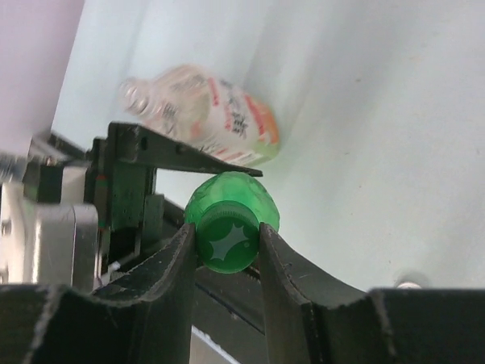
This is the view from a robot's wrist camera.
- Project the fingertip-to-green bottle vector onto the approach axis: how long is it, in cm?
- For the fingertips to be even with the green bottle, the arm must advance 0.6 cm.
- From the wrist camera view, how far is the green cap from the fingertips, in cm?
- The green cap lies roughly 0.6 cm from the fingertips.
